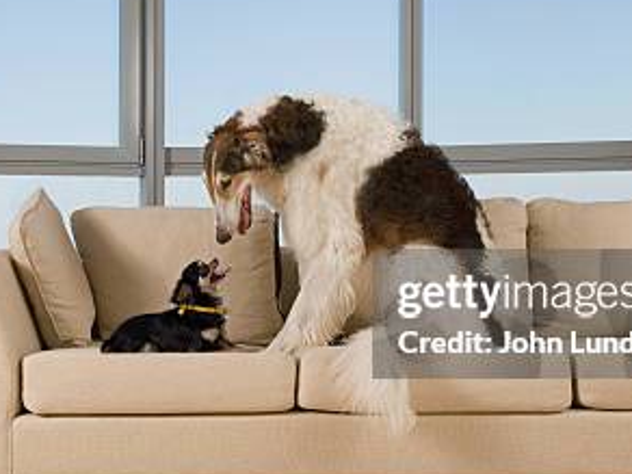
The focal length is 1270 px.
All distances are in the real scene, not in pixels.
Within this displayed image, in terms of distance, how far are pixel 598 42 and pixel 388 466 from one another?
2.02m

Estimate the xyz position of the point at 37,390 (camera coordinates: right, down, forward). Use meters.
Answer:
(-0.68, 0.37, 3.07)

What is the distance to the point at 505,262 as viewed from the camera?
3623 millimetres

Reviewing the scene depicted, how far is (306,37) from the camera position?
180 inches

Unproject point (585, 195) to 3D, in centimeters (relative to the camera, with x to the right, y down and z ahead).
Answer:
(95, -15, 452)

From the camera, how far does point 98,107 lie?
14.6 feet

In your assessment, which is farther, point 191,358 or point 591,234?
point 591,234

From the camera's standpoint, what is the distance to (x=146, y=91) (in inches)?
176

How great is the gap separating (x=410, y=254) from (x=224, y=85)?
1.50 meters

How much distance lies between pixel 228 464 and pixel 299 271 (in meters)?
0.60

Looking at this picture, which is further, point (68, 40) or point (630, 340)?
point (68, 40)

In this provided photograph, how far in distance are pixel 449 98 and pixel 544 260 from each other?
3.16 ft

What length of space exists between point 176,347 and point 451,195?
0.82 metres

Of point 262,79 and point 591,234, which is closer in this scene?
point 591,234

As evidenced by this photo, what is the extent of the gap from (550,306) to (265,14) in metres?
1.54

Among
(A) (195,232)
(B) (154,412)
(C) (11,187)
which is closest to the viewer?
(B) (154,412)

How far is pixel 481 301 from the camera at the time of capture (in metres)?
3.37

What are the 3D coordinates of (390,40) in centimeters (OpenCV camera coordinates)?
(27, -72, 460)

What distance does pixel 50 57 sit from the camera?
14.4 ft

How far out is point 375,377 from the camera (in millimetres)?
3085

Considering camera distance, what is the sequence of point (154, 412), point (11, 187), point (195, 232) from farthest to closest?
point (11, 187)
point (195, 232)
point (154, 412)

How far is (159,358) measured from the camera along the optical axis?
309 cm

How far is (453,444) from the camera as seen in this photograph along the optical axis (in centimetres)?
313
